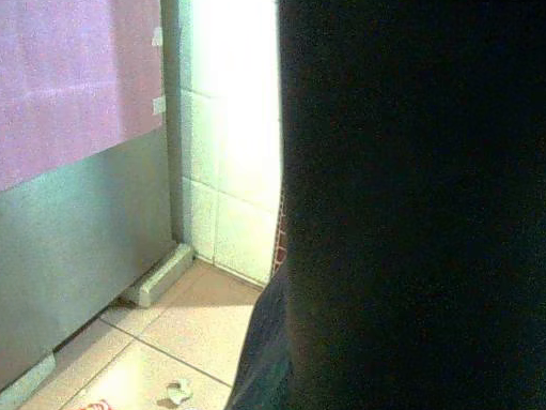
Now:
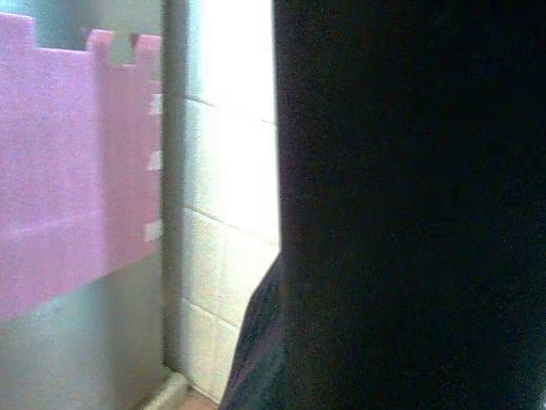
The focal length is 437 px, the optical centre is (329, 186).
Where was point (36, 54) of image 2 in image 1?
out of view
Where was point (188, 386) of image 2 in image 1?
[193, 256]
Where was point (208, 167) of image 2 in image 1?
[204, 48]
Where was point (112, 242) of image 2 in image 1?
[126, 112]
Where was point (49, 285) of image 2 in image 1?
[78, 144]
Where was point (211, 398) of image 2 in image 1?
[213, 264]
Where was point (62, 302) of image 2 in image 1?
[89, 162]
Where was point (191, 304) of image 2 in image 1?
[193, 182]
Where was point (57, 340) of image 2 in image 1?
[87, 197]
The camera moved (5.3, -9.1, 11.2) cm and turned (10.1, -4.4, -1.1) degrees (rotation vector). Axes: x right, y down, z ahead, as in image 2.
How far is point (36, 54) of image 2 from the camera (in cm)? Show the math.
Match in image 1: out of view, so can't triangulate
Depth ~ 54.5 cm
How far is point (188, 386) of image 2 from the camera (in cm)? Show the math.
Match in image 1: (193, 256)
Lens distortion: small
With the camera's turn undone = (193, 256) rotated by (-10.1, 4.4, 1.1) degrees = (222, 333)
Shift in y = 333 - 386 = -53 px
Pixels from centre = 333 - 186 = 147 px
Depth = (focal length * move down - pixels from centre * move ahead) / shift = (437 * (-9.1) - 147 * 11.2) / (-53) = (-3976.7 - 1646.4) / (-53) = -5623.1 / (-53) = 106.1 cm
